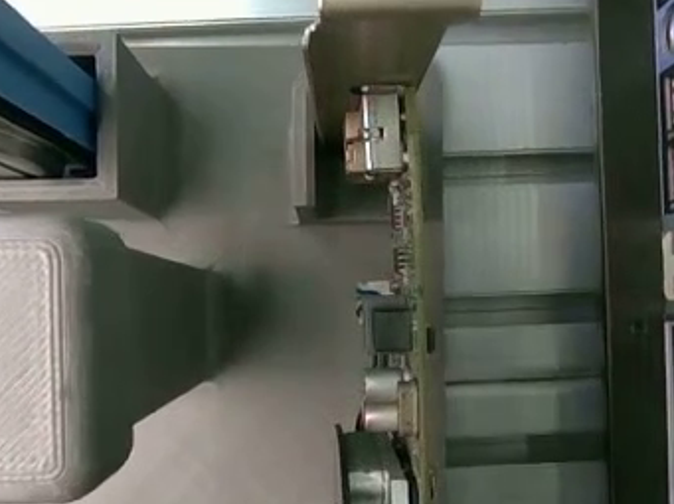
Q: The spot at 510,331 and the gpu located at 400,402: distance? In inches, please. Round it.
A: 3 in.
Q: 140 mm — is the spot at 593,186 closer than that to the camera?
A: No.
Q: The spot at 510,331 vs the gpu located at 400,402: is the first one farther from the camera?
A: Yes.
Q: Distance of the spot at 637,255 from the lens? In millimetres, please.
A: 204 mm.
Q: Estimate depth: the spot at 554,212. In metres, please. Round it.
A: 0.22 m.
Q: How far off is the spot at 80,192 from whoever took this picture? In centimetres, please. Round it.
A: 18 cm.
